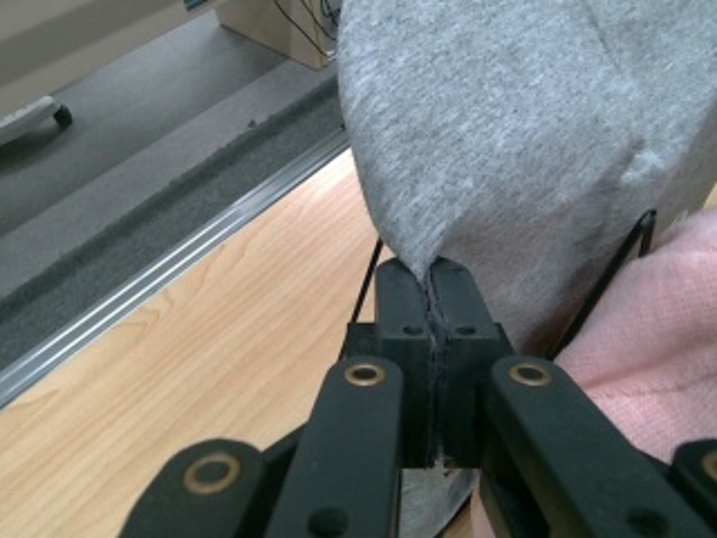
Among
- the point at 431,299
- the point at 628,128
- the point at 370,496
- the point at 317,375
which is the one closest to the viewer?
the point at 370,496

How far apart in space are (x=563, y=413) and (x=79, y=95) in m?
1.97

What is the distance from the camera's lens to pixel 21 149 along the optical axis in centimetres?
151.8

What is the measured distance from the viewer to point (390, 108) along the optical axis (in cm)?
10.7

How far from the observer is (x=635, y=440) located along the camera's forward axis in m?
0.13

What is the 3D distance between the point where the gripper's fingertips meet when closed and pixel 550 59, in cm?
7.5

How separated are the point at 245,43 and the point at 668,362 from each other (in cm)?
188.5

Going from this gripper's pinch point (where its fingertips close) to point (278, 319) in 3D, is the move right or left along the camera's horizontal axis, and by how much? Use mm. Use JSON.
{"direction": "left", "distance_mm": 69}

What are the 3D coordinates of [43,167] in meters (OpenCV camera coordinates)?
(-0.934, -0.303, 1.452)

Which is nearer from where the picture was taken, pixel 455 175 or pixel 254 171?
pixel 455 175

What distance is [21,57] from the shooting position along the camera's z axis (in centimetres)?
102.7

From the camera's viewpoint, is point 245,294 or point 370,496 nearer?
point 370,496

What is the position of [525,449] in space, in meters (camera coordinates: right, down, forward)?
(0.021, 0.022, 0.060)

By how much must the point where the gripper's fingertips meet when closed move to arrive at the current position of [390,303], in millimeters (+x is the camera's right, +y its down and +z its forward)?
(-6, -1, -20)

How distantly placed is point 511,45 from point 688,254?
7.6 centimetres

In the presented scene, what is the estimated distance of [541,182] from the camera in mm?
125

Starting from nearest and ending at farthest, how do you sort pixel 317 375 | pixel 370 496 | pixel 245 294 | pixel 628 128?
pixel 370 496 → pixel 628 128 → pixel 317 375 → pixel 245 294

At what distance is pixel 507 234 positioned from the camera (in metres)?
0.13

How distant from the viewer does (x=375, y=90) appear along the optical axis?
0.11 metres

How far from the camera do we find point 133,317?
368 mm

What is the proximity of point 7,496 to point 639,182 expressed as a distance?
1.231ft

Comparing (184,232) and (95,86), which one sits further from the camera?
(95,86)

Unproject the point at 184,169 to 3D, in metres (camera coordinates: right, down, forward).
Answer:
(-0.487, -0.281, 1.374)

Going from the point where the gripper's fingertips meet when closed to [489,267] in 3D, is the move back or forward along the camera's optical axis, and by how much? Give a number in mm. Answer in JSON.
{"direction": "forward", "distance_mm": 27}

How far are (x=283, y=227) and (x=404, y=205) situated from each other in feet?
1.00

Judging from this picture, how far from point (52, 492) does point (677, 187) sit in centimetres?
36.3

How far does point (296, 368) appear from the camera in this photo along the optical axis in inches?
12.84
